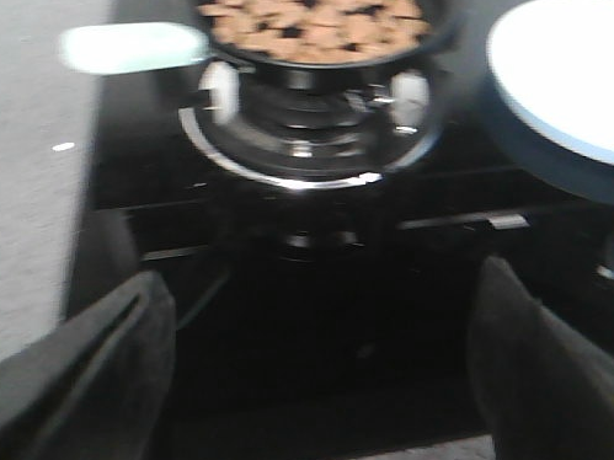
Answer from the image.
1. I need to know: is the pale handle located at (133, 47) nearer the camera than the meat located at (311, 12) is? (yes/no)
Yes.
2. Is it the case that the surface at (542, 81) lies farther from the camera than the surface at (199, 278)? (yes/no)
Yes.
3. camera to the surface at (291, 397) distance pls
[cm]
The surface at (291, 397) sits 28 cm from the camera.
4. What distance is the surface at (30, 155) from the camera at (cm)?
In this image, the depth of the surface at (30, 155) is roughly 39 cm.
